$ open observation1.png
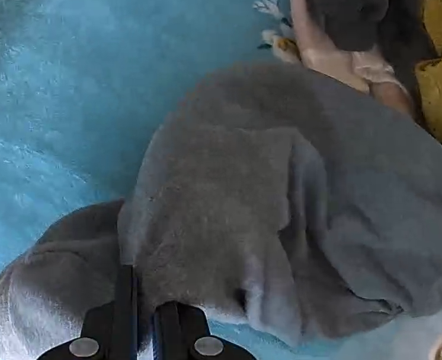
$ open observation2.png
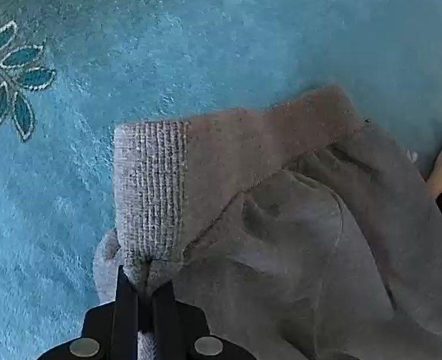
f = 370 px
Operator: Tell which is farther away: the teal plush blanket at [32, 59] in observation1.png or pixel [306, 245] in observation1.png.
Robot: teal plush blanket at [32, 59] in observation1.png
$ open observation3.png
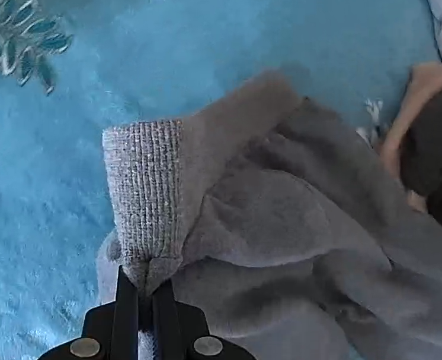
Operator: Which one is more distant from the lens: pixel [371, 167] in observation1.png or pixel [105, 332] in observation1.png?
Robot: pixel [371, 167] in observation1.png
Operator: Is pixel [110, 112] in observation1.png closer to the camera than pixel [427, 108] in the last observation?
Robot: Yes
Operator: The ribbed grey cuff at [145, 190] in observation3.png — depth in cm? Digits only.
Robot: 10.6
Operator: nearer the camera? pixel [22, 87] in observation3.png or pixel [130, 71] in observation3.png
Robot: pixel [22, 87] in observation3.png
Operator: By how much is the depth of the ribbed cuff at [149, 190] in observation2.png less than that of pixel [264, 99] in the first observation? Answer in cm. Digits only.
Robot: 6.4
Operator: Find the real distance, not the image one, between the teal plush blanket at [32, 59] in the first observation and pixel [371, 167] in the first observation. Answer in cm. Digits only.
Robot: 25.8
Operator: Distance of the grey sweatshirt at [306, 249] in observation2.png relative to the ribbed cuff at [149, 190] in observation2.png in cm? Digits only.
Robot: 13.2
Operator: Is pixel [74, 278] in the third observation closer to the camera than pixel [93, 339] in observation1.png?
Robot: No
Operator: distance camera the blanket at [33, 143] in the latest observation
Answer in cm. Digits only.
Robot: 20.7
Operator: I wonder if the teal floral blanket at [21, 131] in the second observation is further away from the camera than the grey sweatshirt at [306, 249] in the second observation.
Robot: No
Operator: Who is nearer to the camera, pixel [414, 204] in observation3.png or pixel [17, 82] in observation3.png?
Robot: pixel [17, 82] in observation3.png
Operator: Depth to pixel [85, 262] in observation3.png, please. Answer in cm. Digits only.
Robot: 22.4
